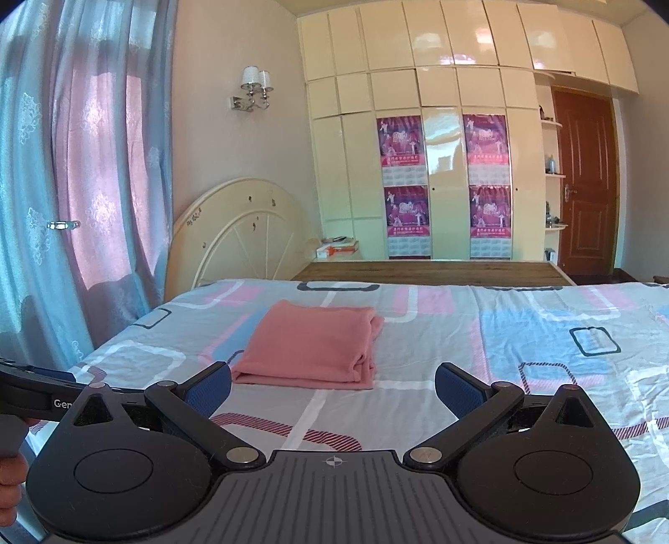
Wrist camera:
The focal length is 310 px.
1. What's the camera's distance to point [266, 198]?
189 cm.
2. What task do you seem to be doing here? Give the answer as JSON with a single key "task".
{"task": "apparently handling or folding the pink cloth on the bed"}
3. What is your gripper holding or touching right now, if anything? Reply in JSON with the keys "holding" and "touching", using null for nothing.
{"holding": null, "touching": null}
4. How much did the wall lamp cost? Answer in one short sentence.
I can't tell its price from a photo.
